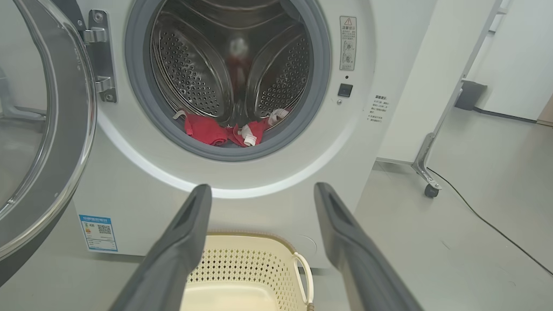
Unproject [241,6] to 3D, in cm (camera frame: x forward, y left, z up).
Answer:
(65.2, 8.7, 36.7)

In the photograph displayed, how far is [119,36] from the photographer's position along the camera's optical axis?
0.377 meters

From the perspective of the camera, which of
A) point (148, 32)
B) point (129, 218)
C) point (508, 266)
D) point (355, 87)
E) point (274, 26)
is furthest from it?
point (508, 266)

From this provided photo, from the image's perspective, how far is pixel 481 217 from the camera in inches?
42.48

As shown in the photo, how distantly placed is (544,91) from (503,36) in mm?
784

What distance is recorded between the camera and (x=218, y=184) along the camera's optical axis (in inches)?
19.99

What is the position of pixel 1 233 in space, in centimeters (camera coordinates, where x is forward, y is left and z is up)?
(20.2, 23.9, -6.7)

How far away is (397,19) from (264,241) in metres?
0.453

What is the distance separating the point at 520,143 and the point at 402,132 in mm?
1827

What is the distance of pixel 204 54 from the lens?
683 millimetres

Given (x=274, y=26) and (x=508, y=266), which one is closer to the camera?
(x=274, y=26)

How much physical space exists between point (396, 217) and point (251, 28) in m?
0.792

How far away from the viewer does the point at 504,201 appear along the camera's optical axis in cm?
124.0

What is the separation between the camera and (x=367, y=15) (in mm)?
388

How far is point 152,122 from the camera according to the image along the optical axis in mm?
441

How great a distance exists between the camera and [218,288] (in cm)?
56.3

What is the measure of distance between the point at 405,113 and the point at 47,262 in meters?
1.254

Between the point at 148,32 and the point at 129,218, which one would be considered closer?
the point at 148,32

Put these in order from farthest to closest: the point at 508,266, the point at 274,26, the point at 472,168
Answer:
the point at 472,168
the point at 508,266
the point at 274,26

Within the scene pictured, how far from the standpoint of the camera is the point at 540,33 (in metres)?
2.590

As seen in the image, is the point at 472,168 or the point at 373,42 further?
the point at 472,168

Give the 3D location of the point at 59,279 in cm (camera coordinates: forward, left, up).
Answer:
(50.1, 45.5, -26.1)

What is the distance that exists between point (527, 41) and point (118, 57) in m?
3.631
